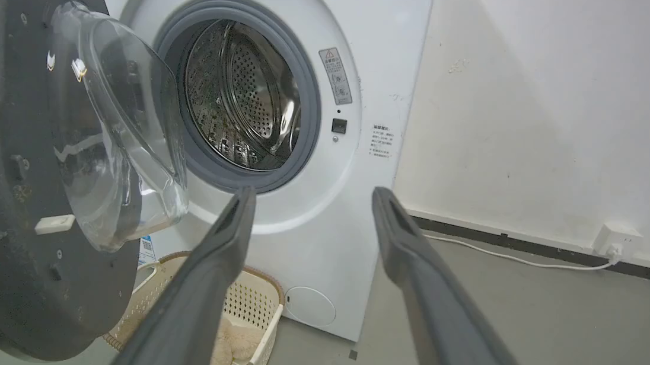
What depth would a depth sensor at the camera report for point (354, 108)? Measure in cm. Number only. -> 42.7
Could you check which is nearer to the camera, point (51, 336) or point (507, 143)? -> point (51, 336)
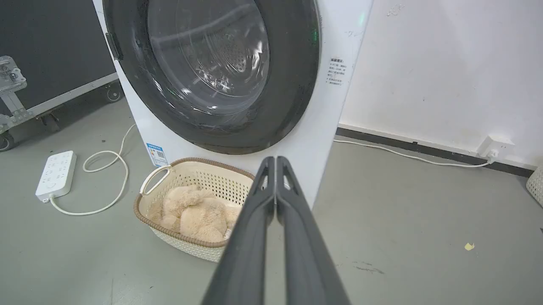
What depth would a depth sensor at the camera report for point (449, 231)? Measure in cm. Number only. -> 64.8
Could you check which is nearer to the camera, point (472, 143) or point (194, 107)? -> point (194, 107)
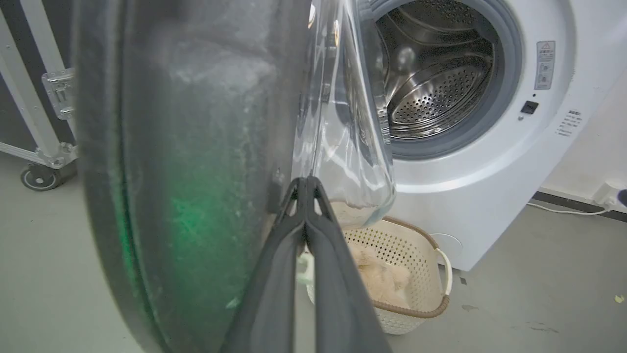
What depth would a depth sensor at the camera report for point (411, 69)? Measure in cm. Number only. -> 76.1
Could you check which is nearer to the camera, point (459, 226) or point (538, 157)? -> point (538, 157)
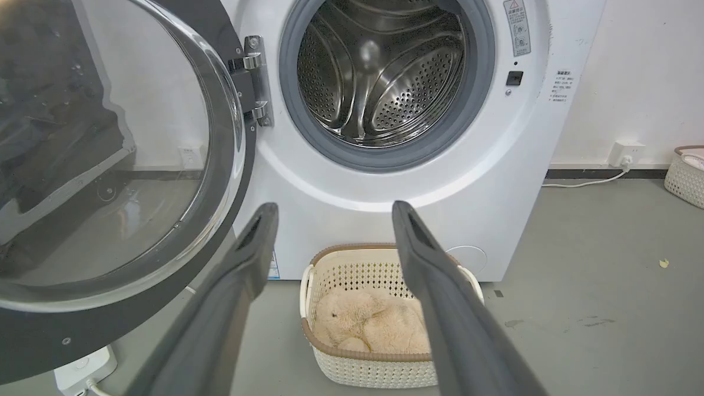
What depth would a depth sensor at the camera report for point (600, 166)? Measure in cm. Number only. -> 109.6
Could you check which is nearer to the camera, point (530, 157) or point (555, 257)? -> point (530, 157)
